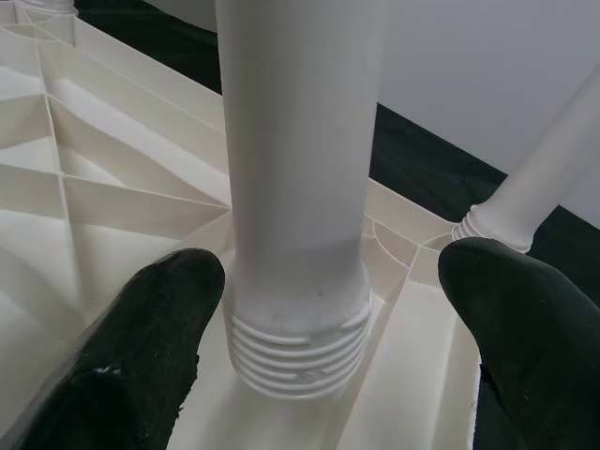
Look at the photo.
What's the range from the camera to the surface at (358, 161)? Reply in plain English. Its depth is about 8.0 cm.
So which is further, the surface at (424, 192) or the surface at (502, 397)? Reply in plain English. The surface at (424, 192), by depth.
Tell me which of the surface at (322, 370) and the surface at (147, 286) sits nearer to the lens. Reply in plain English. Closer: the surface at (147, 286)
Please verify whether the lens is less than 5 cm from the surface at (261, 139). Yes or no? No.
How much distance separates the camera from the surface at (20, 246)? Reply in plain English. I'd estimate 18.4 cm.
